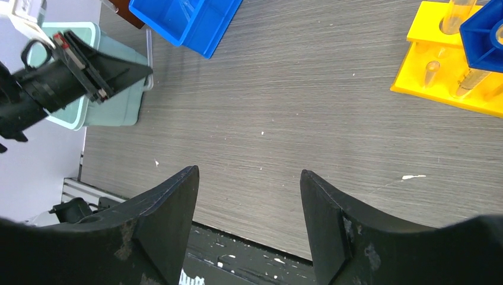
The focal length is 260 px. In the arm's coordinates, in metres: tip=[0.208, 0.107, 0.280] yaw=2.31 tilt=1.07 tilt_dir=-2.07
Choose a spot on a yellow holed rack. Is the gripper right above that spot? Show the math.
Yellow holed rack: at (409, 84)
Going straight down, the gripper lands at: (344, 170)
Error right in the image: about 0.090 m
Error up in the image: about 0.112 m
Image right, in the arm's axes = (cos(yaw), sin(yaw)) = (cos(2.31), sin(2.31)) = (-0.674, 0.739)
Image up, in the arm's axes = (-sin(yaw), cos(yaw)) = (-0.739, -0.674)
Move = error right * image right + error up * image up = 0.090 * (-0.674, 0.739) + 0.112 * (-0.739, -0.674) = (-0.143, -0.009) m
New position = tip + move = (0.208, 0.107) + (-0.143, -0.009) = (0.065, 0.098) m
Distance to move = sqrt((-0.143)^2 + (-0.009)^2) = 0.143 m
Lined up (within 0.02 m)? 0.143 >= 0.02, so no
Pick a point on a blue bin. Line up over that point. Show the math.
Blue bin: at (191, 22)
Going straight down, the gripper lands at: (344, 170)
Error right in the image: about -0.225 m
Error up in the image: about 0.251 m
Image right, in the arm's axes = (cos(yaw), sin(yaw)) = (cos(2.31), sin(2.31)) = (-0.674, 0.739)
Image up, in the arm's axes = (-sin(yaw), cos(yaw)) = (-0.739, -0.674)
Move = error right * image right + error up * image up = -0.225 * (-0.674, 0.739) + 0.251 * (-0.739, -0.674) = (-0.034, -0.335) m
New position = tip + move = (0.208, 0.107) + (-0.034, -0.335) = (0.174, -0.228) m
Distance to move = sqrt((-0.034)^2 + (-0.335)^2) = 0.337 m
Lined up to begin with (within 0.02 m)? 0.337 >= 0.02, so no
